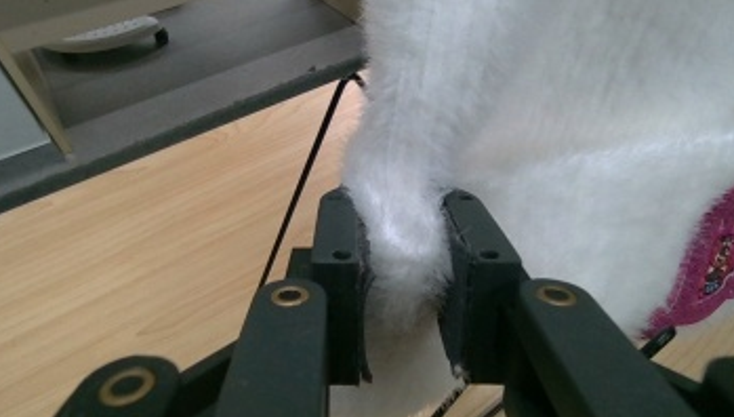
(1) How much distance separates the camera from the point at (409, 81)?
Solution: 85 mm.
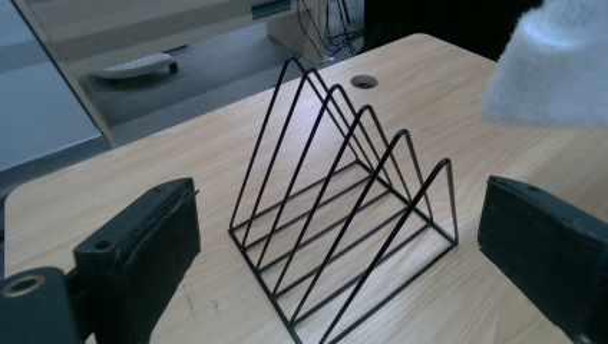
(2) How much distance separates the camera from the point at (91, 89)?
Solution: 1480 mm.
